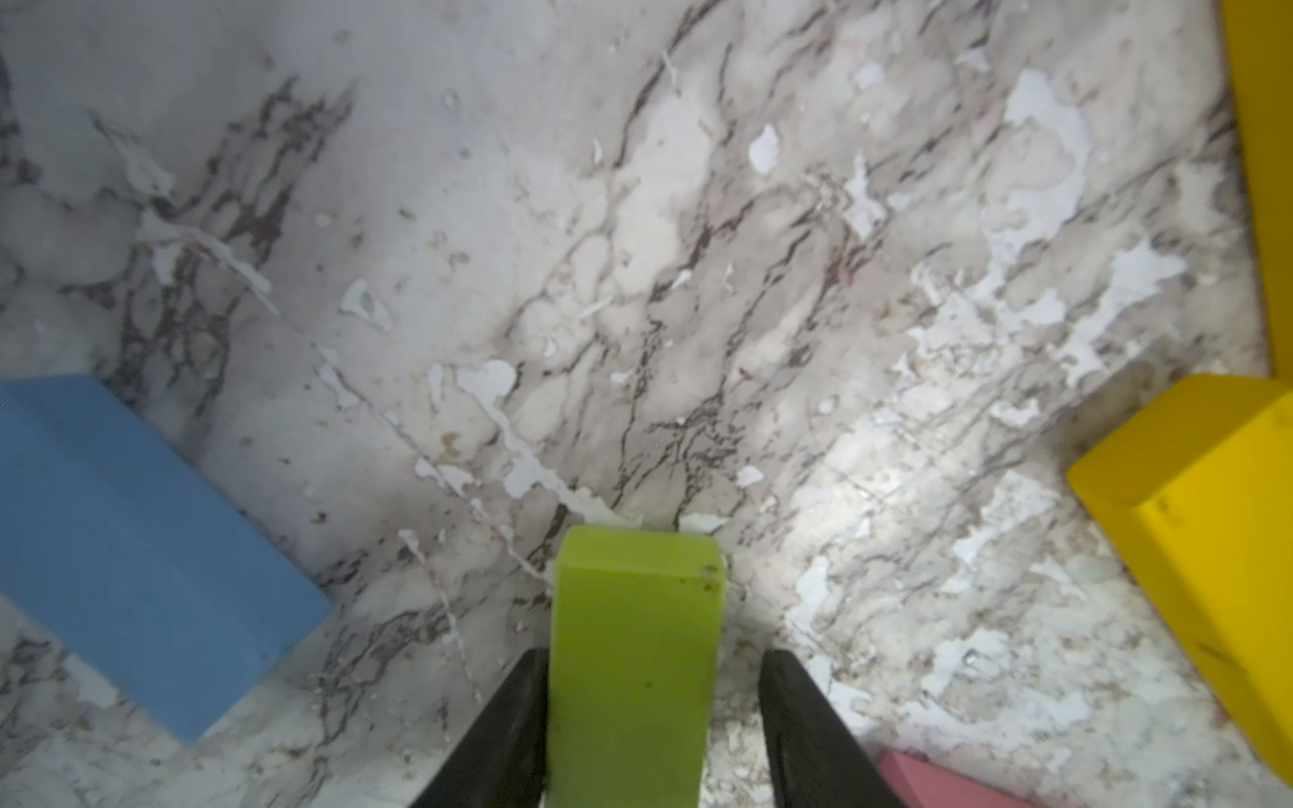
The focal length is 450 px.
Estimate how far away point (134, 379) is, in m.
0.087
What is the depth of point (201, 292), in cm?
8.4
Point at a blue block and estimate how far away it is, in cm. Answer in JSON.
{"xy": [137, 565], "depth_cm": 7.6}
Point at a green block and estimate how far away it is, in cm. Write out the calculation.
Position in the image: (640, 584)
Edge pixels: (549, 665), (714, 677)
Span in the image = sqrt((714 - 549)**2 + (677 - 665)**2) = 165 px
Actual span ~ 2.9 cm
Depth = focal length * actual span / span in the image = 450 * 2.9 / 165 = 7.9 cm
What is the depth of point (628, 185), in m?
0.082
